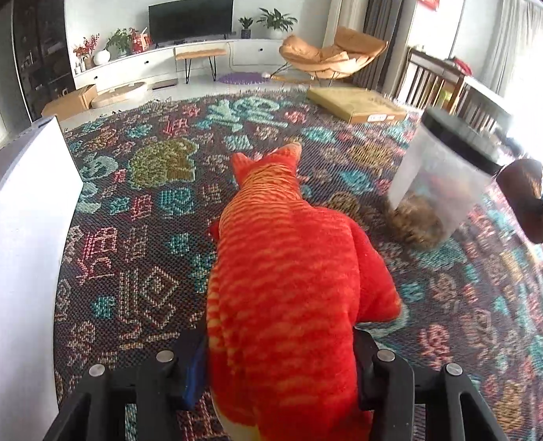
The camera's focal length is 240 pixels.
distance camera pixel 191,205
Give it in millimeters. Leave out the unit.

211

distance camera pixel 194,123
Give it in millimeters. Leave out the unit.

321

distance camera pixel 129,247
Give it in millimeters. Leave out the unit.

176

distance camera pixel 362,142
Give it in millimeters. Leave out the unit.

323

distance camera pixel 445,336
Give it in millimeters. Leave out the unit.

143

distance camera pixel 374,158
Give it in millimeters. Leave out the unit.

297

